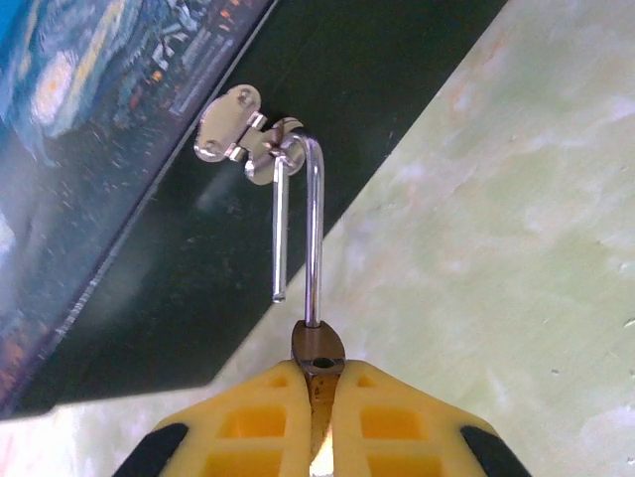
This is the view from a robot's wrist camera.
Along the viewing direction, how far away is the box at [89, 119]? 12.9 centimetres
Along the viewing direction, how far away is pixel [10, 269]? 13.6 centimetres
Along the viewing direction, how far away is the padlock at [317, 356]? 8.9 centimetres
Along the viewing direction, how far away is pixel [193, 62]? 10.4 centimetres
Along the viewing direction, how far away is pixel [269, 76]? 10.2 centimetres
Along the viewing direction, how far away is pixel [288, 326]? 17.2 centimetres
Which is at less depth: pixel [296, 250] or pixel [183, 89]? pixel [183, 89]
